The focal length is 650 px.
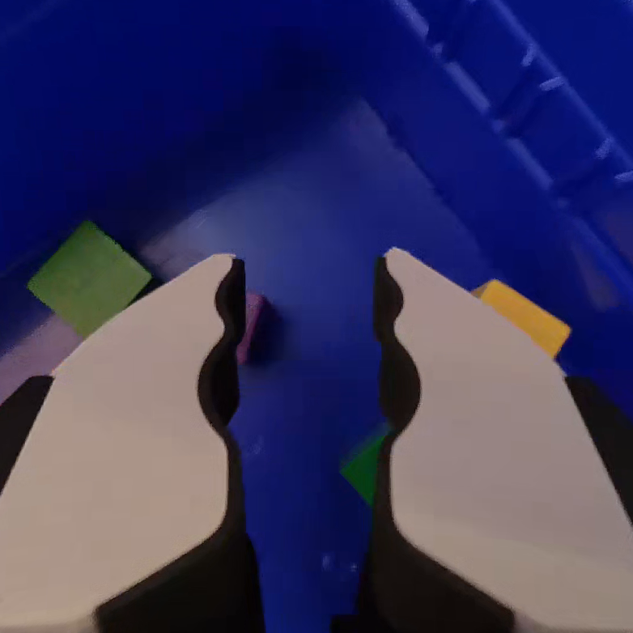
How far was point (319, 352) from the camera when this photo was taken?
19.6cm

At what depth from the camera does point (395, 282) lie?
0.115 metres

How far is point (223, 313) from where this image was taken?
0.357 ft

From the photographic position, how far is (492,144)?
15.7 centimetres

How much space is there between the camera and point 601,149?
0.411 ft
